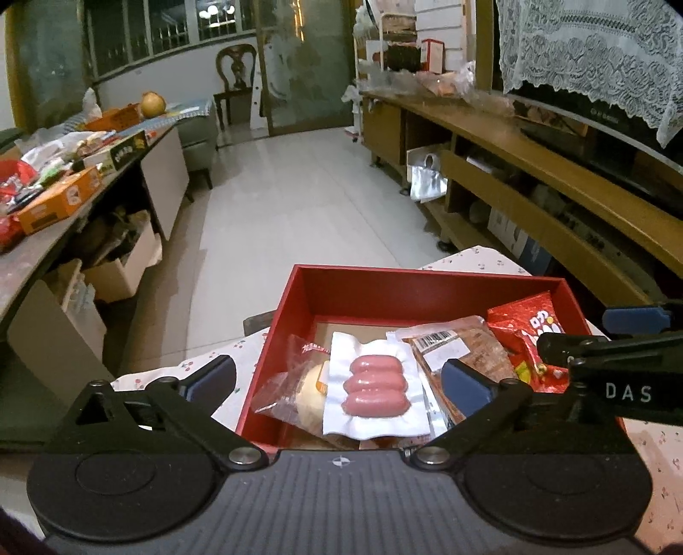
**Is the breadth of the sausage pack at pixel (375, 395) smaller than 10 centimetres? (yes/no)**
Yes

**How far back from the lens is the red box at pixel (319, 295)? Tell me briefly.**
The red box at pixel (319, 295) sits 32.6 centimetres from the camera.

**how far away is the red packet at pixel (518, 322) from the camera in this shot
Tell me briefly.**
The red packet at pixel (518, 322) is at a depth of 22.8 centimetres.

